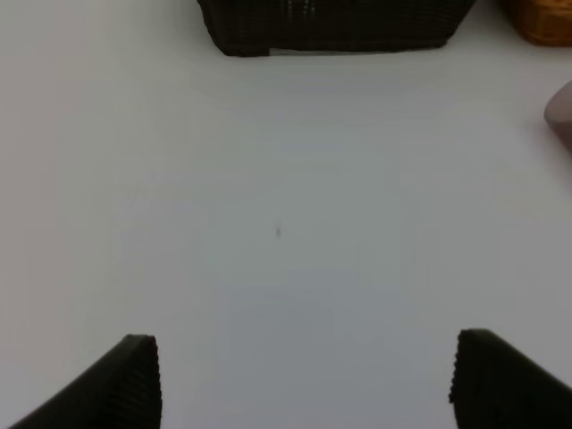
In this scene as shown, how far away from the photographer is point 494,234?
44.7 cm

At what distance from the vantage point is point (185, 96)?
0.506 meters

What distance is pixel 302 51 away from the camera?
0.546 m

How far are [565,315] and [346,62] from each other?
30.1cm

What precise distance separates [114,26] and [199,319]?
322 millimetres

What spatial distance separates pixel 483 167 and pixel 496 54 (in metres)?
0.152

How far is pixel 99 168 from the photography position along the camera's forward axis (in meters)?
0.457

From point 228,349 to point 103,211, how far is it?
153mm

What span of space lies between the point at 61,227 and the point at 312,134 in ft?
0.738

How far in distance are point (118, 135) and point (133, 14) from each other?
0.155m

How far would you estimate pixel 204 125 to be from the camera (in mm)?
489

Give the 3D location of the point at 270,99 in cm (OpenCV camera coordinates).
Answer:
(-1.4, -10.5, 51.0)

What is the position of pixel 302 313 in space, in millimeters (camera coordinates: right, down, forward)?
(13, 75, 400)

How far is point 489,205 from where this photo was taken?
463mm

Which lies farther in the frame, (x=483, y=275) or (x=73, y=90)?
(x=73, y=90)

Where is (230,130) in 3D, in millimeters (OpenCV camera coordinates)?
(-49, -74, 488)

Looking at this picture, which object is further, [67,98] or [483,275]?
[67,98]

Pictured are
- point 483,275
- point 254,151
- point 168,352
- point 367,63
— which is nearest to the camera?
point 168,352

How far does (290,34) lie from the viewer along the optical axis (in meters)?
0.520

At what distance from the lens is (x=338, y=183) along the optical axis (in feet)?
1.525

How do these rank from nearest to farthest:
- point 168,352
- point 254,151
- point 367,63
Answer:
point 168,352, point 254,151, point 367,63

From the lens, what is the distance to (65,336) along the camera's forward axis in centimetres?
38.1
